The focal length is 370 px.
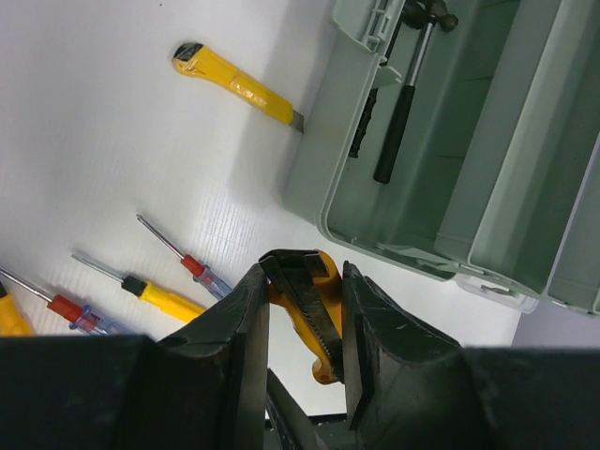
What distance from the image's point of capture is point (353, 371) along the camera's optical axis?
0.088m

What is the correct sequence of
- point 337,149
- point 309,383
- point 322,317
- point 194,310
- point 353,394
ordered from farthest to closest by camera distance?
point 309,383, point 194,310, point 337,149, point 322,317, point 353,394

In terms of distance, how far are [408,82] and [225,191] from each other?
10.87 inches

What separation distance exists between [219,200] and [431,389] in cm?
35.3

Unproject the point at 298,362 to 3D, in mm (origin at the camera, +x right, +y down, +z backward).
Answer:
(-8, 175, -469)

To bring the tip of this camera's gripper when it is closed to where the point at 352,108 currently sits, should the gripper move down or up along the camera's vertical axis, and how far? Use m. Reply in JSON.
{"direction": "up", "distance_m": 0.123}

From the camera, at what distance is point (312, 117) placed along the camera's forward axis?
1.316 ft

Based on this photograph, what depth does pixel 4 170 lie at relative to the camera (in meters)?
0.281

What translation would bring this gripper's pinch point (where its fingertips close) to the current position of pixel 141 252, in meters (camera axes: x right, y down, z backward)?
(-0.156, 0.006, -0.195)

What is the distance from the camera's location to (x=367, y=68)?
0.319 m

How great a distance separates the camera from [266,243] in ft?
1.358

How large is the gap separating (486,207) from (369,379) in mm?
326

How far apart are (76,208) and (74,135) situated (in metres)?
0.061

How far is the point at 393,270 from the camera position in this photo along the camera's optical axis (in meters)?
0.530

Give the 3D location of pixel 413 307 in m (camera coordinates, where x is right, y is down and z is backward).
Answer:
(0.170, 0.127, -0.571)

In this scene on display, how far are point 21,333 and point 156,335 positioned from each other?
0.362 ft

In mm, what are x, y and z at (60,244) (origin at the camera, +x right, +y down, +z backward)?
(-208, 16, -309)

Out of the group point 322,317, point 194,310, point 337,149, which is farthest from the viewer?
point 194,310

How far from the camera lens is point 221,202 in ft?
1.240

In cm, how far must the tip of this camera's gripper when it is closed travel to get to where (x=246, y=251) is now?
26.1

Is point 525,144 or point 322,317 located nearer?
point 322,317

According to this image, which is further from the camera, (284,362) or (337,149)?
(284,362)

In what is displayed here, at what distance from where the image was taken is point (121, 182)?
326 mm

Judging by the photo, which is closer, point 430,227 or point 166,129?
point 166,129

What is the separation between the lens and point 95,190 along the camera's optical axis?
316 millimetres

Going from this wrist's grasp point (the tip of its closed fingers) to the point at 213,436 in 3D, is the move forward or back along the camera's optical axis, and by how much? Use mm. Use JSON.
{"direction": "back", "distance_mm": 88}

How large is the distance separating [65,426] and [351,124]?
1.021ft
